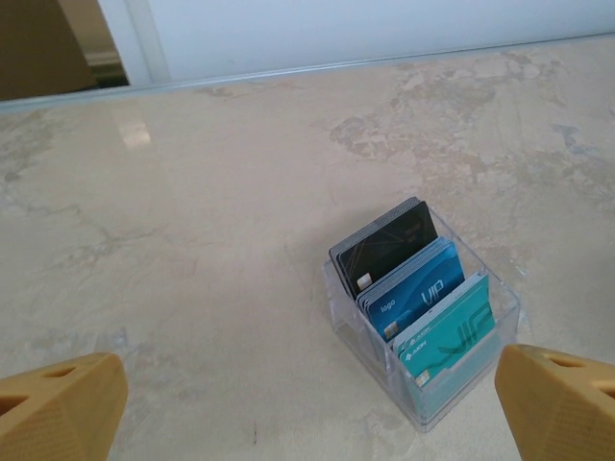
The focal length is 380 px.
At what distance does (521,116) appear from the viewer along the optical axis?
47.2cm

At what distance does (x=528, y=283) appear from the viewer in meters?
0.322

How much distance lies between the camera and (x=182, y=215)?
14.67 inches

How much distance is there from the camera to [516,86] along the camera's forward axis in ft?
1.683

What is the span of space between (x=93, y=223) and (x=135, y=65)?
33.1cm

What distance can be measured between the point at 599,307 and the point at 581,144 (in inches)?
8.88

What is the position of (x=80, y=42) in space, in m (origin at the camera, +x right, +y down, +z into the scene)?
(-0.325, -0.270, 0.539)

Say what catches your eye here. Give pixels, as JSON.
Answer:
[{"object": "clear plastic box", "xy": [423, 307]}]

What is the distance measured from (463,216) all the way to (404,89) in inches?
8.94

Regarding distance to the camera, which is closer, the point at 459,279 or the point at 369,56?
the point at 459,279

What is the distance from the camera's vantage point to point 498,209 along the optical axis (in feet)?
1.229

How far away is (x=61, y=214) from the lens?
0.374 metres

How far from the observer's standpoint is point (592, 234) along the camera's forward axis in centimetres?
35.4

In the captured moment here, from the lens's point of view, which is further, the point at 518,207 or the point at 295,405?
the point at 518,207

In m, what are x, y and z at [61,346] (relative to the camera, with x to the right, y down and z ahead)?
(-0.189, 0.092, 0.289)

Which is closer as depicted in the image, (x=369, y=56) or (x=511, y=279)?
(x=511, y=279)

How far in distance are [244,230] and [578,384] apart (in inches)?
12.24

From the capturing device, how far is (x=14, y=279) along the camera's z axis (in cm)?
32.8
